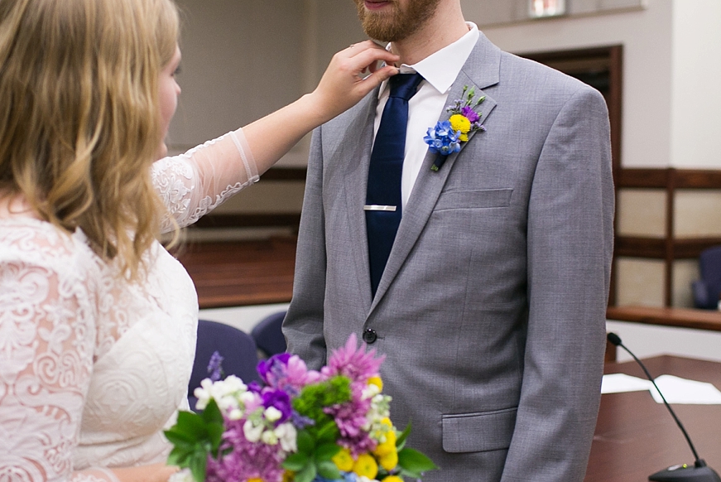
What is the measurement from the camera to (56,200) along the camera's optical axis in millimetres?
1122

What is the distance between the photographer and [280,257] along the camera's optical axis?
283 inches

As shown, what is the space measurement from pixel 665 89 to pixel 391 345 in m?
5.76

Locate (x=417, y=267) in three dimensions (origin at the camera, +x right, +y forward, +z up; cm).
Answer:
(8, 152, -4)

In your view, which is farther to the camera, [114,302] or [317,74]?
[317,74]

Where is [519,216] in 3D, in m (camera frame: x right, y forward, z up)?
(0.23, 1.49, 0.04)

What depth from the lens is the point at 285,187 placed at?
1037 centimetres

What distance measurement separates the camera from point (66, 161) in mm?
1146

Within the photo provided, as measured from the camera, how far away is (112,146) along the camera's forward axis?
1149 mm

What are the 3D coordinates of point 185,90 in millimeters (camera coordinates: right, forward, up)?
(-1627, 9345, 1393)

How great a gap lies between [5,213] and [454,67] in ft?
2.55

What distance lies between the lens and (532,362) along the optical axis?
1463 mm

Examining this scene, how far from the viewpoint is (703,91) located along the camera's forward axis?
7043mm

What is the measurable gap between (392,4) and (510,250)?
426mm

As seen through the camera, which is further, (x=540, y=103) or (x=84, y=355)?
(x=540, y=103)

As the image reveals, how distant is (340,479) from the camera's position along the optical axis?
3.36 feet

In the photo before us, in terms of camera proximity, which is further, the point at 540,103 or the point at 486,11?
the point at 486,11

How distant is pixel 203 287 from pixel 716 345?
7.57 feet

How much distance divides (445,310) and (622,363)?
7.10ft

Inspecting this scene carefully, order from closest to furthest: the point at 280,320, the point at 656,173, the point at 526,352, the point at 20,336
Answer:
the point at 20,336 < the point at 526,352 < the point at 280,320 < the point at 656,173

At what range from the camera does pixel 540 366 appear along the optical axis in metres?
1.45

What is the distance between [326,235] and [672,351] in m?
2.85

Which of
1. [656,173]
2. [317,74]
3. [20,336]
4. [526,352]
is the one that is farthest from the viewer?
[317,74]
